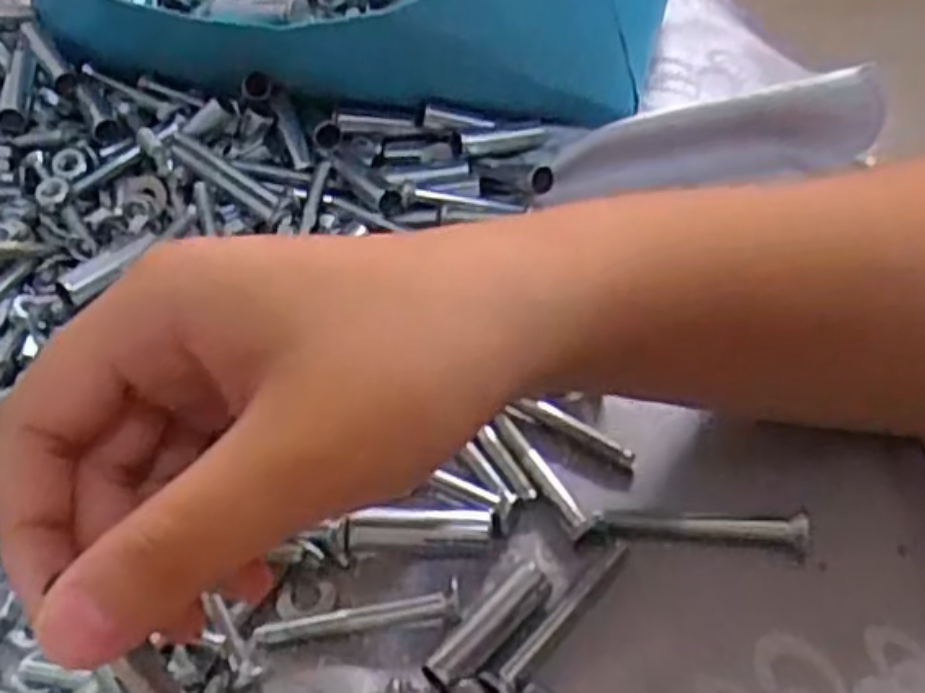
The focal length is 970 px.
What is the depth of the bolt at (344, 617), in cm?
25.3
